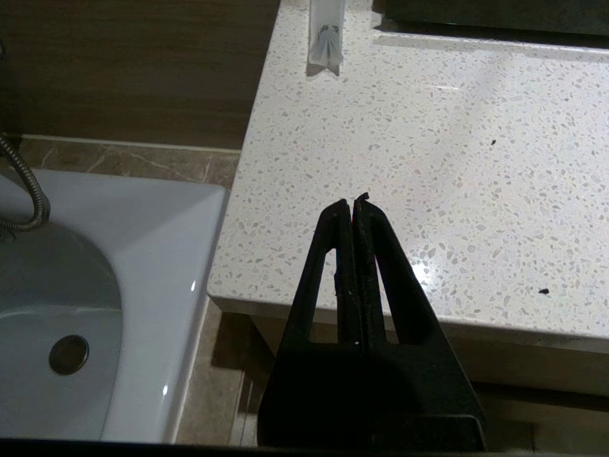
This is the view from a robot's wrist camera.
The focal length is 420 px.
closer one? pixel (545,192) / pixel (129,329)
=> Pixel (545,192).
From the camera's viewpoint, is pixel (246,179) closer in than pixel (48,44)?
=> Yes.
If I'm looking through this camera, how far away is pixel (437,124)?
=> 32.7 cm.
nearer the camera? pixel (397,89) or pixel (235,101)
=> Pixel (397,89).
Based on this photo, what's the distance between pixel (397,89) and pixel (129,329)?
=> 40.2 cm.
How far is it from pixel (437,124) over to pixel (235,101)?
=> 31.3 cm.
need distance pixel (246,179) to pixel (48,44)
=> 38.2 cm.
